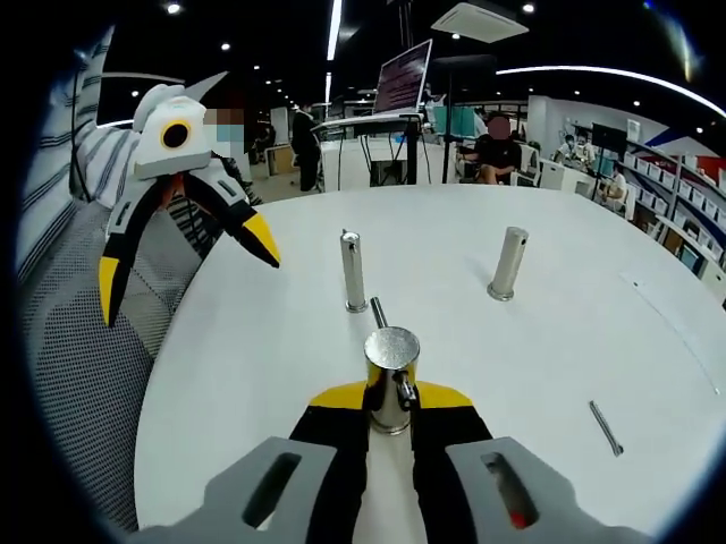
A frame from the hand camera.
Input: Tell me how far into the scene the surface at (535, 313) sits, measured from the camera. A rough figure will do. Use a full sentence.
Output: The range from the camera to the surface at (535, 313) is 18 cm.
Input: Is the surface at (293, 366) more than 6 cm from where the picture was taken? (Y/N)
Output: Y
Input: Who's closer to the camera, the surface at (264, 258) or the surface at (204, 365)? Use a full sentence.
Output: Of the two, the surface at (264, 258) and the surface at (204, 365), the one nearest the camera is the surface at (204, 365).
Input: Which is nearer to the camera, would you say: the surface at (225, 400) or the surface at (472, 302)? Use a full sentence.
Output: In the comparison between the surface at (225, 400) and the surface at (472, 302), the closer to the camera is the surface at (225, 400).
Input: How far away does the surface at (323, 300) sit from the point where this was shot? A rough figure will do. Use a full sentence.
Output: The distance between the lens and the surface at (323, 300) is 20 cm.
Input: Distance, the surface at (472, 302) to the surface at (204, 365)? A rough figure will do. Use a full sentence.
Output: The surface at (472, 302) and the surface at (204, 365) are 22 cm apart.
